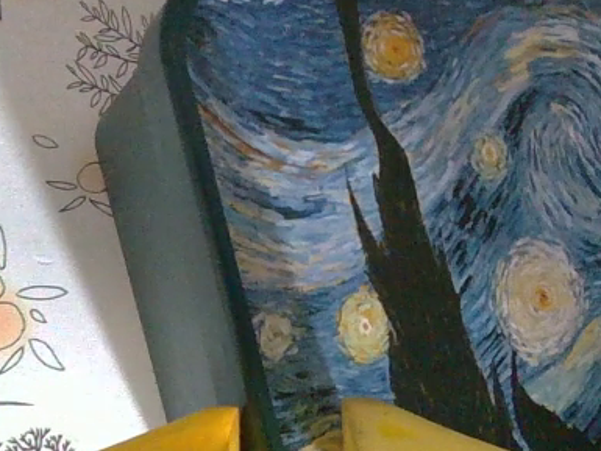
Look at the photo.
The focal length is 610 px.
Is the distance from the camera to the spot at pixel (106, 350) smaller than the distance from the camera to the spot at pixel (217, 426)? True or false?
false

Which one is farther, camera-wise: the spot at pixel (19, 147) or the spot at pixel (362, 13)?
the spot at pixel (19, 147)

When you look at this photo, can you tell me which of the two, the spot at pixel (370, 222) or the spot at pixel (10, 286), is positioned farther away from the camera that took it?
the spot at pixel (10, 286)

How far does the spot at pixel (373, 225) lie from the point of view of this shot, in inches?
4.0 inches

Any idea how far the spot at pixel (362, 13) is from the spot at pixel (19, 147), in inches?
3.5 inches

